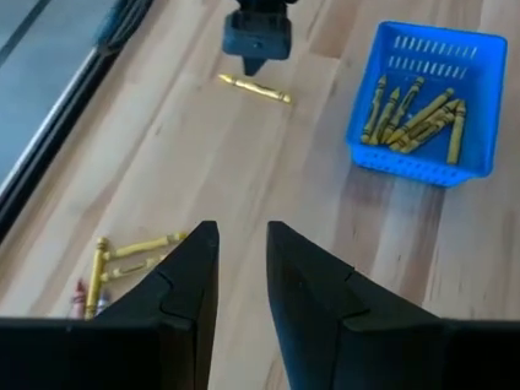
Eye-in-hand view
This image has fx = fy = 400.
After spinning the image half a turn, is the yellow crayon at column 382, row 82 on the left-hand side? yes
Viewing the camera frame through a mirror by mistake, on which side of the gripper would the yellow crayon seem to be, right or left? left
